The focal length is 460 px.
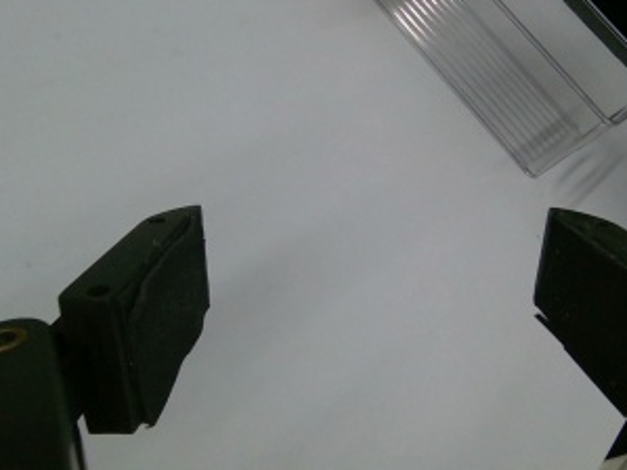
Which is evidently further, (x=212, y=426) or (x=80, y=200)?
(x=80, y=200)

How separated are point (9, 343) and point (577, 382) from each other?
0.309 metres

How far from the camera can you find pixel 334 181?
285mm

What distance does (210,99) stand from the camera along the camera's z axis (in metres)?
0.282

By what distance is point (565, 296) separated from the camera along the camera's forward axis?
0.090m

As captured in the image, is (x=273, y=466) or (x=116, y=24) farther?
(x=116, y=24)

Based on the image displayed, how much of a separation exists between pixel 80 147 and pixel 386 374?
0.659 feet

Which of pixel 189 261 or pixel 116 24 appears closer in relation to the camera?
pixel 189 261

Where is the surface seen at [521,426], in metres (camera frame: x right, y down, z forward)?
(0.120, 0.111, 0.254)

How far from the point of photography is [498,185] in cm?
32.9

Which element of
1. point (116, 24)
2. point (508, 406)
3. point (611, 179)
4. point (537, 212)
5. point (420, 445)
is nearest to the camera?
point (420, 445)

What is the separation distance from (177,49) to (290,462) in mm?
247

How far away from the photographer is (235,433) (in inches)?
8.27

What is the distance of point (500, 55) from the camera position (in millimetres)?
393

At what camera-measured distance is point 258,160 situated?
0.274m

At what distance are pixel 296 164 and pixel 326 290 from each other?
81 mm

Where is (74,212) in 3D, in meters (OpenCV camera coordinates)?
(-0.116, -0.011, 0.230)

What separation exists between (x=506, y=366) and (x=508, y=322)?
2.9 cm

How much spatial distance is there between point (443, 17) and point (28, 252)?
0.358 metres

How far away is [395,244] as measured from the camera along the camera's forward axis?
279 millimetres

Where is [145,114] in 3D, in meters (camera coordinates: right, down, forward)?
(-0.095, -0.068, 0.265)

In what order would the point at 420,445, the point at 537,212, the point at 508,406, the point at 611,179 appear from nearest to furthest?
the point at 420,445, the point at 508,406, the point at 537,212, the point at 611,179

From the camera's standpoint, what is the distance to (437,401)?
0.805 feet
